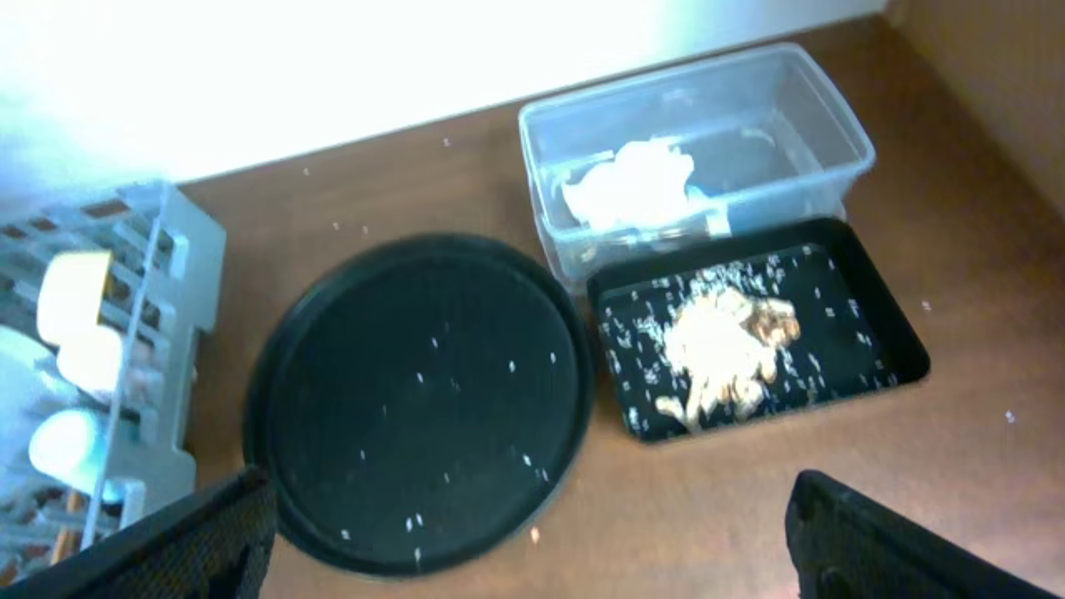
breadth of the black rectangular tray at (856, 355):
7.3 inches
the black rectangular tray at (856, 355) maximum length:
10.7 inches
